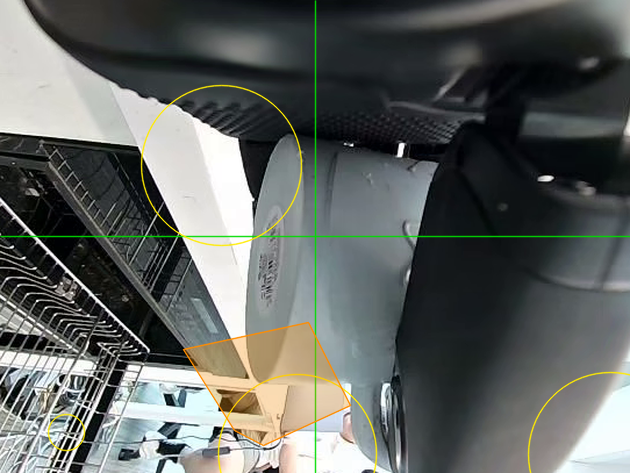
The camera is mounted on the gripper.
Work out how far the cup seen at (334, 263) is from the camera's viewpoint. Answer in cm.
7.3 cm from the camera.
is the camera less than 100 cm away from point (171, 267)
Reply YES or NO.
YES
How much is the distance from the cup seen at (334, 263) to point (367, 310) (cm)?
The distance is about 1.3 cm.
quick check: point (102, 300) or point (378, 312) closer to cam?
The nearer one is point (378, 312).
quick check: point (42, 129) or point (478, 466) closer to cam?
Point (478, 466) is in front.
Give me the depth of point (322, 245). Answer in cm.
It's roughly 7.3 cm from the lens.
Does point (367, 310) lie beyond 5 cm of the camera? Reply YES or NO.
YES
